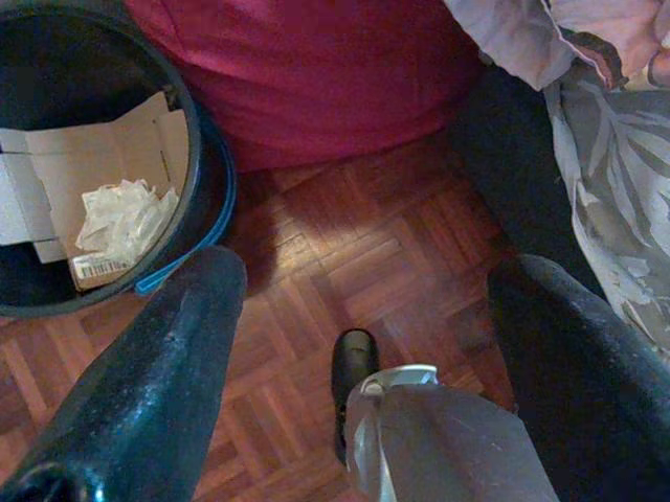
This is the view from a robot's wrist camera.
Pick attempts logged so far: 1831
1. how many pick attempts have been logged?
1831 pick attempts have been logged so far.
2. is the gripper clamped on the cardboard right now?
No, the cardboard is sitting loose in the bin.
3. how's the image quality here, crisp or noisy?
Noisy and a bit soft
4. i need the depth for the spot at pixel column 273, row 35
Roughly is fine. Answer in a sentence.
The camera sees the spot at pixel column 273, row 35 at a depth of 15 inches.
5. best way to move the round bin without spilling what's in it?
Grip the rim, keep it upright
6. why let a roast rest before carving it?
Resting lets the juices settle back into the meat, so less runs out when you cut it.
